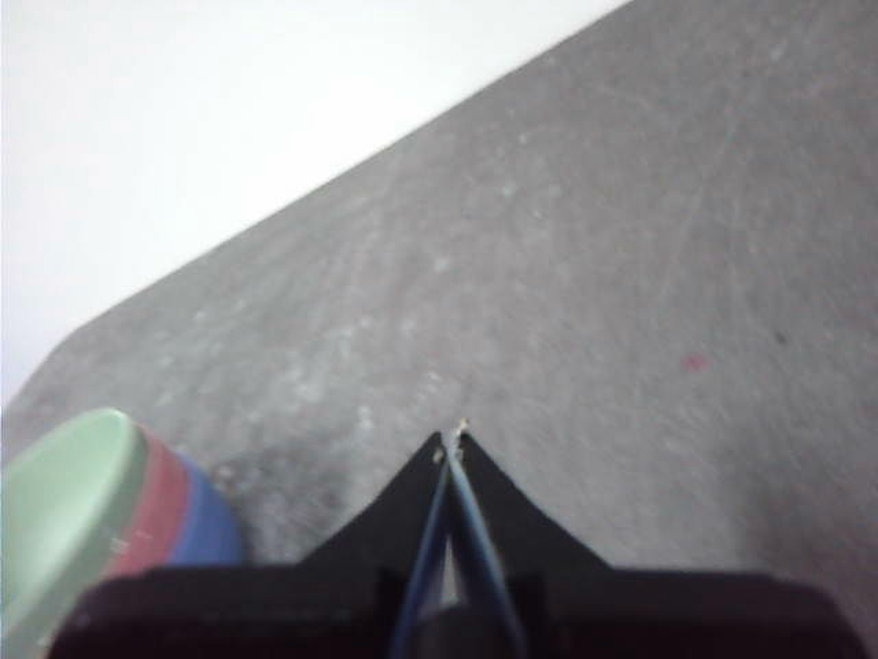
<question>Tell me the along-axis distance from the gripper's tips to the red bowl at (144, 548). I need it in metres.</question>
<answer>0.105 metres</answer>
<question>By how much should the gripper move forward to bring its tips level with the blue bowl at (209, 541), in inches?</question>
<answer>5.2 inches</answer>
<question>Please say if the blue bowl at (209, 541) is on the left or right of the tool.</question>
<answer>Left</answer>
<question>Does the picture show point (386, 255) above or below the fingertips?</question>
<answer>Above</answer>
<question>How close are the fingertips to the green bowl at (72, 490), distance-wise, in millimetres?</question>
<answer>322 millimetres</answer>
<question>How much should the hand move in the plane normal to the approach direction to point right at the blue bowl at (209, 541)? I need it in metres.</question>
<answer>0.118 metres to the left; 0.137 metres down</answer>
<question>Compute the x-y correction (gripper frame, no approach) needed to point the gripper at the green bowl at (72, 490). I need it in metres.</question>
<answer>0.218 metres to the left; 0.146 metres down</answer>
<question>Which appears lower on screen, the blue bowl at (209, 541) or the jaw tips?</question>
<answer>The blue bowl at (209, 541)</answer>
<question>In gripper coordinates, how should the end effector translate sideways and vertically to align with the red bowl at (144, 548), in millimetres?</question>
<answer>134 millimetres to the left; 118 millimetres down</answer>
